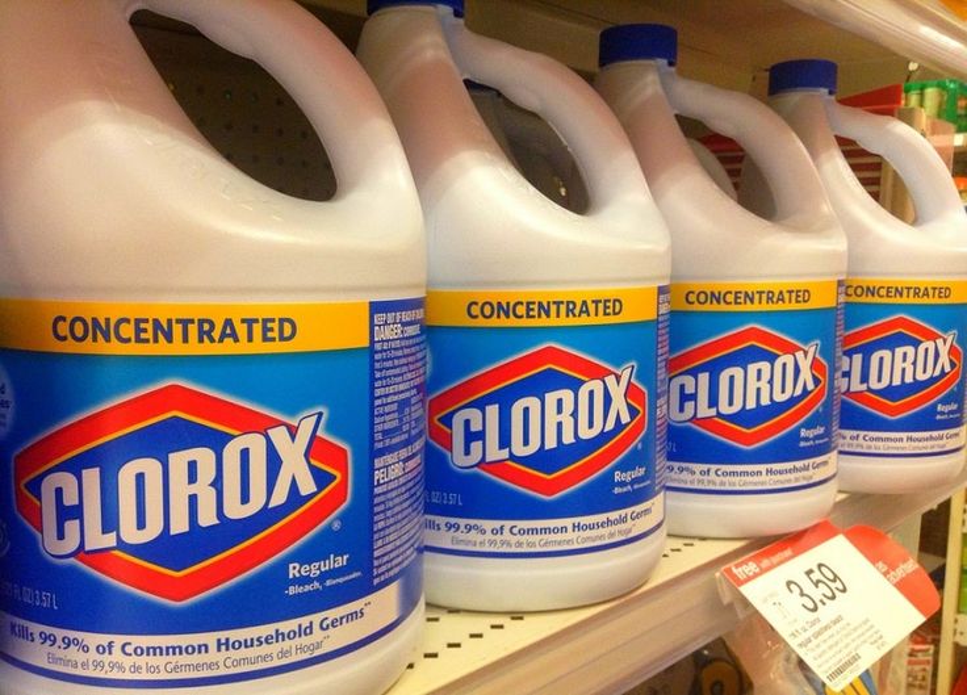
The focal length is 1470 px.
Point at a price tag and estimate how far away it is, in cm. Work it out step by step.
Pixel: (837, 595)
Endpoints: (721, 572), (932, 614)
Apparent span = √((932 − 721)² + (614 − 572)²) = 215 px
Physical span ≈ 12.2 cm
Distance = focal length × physical span ÷ apparent span = 1470 × 12.2 ÷ 215 = 83.4 cm
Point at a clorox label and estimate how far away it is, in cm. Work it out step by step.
Pixel: (544, 422)
Endpoints: (513, 556), (573, 291)
Apparent span = √((573 − 513)² + (556 − 291)²) = 272 px
Physical span ≈ 13.2 cm
Distance = focal length × physical span ÷ apparent span = 1470 × 13.2 ÷ 272 = 71.3 cm
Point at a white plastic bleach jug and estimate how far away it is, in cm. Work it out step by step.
Pixel: (735, 301)
Endpoints: (672, 29), (782, 530)
Apparent span = √((782 − 672)² + (530 − 29)²) = 513 px
Physical span ≈ 29.0 cm
Distance = focal length × physical span ÷ apparent span = 1470 × 29.0 ÷ 513 = 83.1 cm
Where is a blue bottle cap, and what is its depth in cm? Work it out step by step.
Pixel: (637, 44)
Endpoints: (598, 46), (677, 41)
Apparent span = √((677 − 598)² + (46 − 41)²) = 79 px
Physical span ≈ 4.5 cm
Distance = focal length × physical span ÷ apparent span = 1470 × 4.5 ÷ 79 = 83.7 cm
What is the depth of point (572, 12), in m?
1.000
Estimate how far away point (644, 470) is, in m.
0.744
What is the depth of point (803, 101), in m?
0.951
